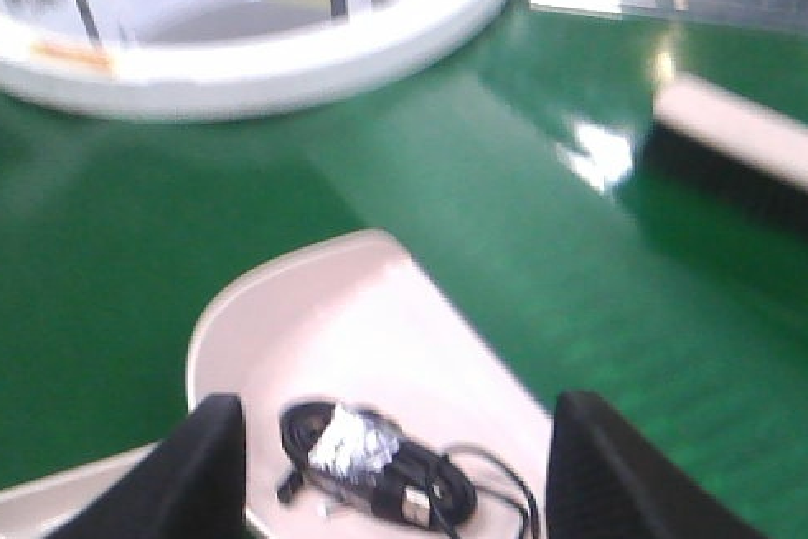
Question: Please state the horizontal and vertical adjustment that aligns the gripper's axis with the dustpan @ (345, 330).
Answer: Move 0.028 m left and 0.145 m down.

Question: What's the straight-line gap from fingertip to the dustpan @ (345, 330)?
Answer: Close to 0.344 m.

